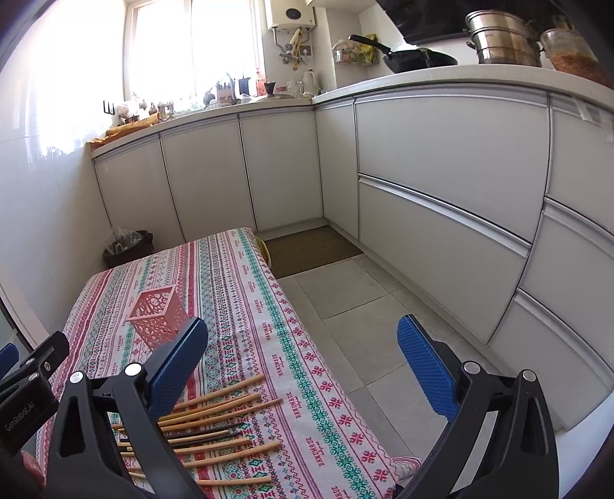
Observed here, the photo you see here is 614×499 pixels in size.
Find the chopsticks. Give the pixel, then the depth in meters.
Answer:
(212, 422), 0.228 meters

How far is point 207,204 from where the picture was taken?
1.11 m

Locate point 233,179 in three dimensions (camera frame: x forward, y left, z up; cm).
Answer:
(110.2, 34.2, 36.8)

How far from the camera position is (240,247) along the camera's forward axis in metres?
0.63

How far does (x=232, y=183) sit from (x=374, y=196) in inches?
27.05

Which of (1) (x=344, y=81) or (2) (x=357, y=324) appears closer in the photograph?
(2) (x=357, y=324)

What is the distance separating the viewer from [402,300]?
0.82 meters

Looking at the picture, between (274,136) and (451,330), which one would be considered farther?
(274,136)

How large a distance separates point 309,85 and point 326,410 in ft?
5.71

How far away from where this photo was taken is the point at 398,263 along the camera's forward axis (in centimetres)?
83.2

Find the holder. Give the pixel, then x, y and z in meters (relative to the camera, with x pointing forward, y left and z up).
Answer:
(157, 317), at (0.275, 0.200, -0.087)

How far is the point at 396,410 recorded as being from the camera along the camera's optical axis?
0.47 meters

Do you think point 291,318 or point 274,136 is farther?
point 274,136

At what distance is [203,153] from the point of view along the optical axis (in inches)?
38.89

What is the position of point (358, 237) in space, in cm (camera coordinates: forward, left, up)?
(106.4, -25.3, 7.6)

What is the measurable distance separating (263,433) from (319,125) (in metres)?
1.23

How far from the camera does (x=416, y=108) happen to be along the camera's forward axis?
512 millimetres

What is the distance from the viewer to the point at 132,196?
3.045 feet

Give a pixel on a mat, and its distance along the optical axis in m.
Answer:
(311, 249), 1.215 m

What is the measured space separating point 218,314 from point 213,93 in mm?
1581
